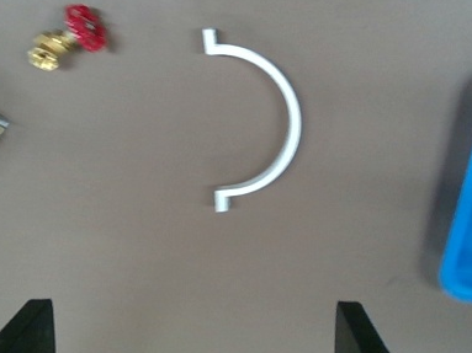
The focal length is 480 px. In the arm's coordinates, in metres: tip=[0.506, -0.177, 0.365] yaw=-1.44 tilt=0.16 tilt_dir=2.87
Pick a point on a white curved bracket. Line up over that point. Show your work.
White curved bracket: at (213, 48)
Spot straight below the gripper: (236, 123)
Offset right in the picture ≈ -0.020 m
Offset up in the picture ≈ 0.082 m
Picture right, in the arm's axes = (cos(yaw), sin(yaw)) = (cos(-1.44), sin(-1.44)) = (0.130, -0.991)
Picture up, in the arm's axes = (-sin(yaw), cos(yaw)) = (0.991, 0.130)
Move = offset right × picture right + offset up × picture up = -0.020 × (0.130, -0.991) + 0.082 × (0.991, 0.130) = (0.079, 0.030) m
New position = tip + move = (0.506, -0.177) + (0.079, 0.030) = (0.585, -0.147) m
Length of the move = √(0.079² + 0.030²) = 0.085 m
Lined up already (within 0.02 m)? 0.085 ≥ 0.02, so no
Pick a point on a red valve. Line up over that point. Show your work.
Red valve: at (81, 21)
Spot straight below the gripper: (236, 123)
Offset right in the picture ≈ -0.148 m
Offset up in the picture ≈ 0.112 m
Picture right, in the arm's axes = (cos(yaw), sin(yaw)) = (cos(-1.44), sin(-1.44)) = (0.130, -0.991)
Picture up, in the arm's axes = (-sin(yaw), cos(yaw)) = (0.991, 0.130)
Move = offset right × picture right + offset up × picture up = -0.148 × (0.130, -0.991) + 0.112 × (0.991, 0.130) = (0.092, 0.161) m
New position = tip + move = (0.506, -0.177) + (0.092, 0.161) = (0.598, -0.016) m
Length of the move = √(0.092² + 0.161²) = 0.185 m
Lined up already (within 0.02 m)? 0.185 ≥ 0.02, so no
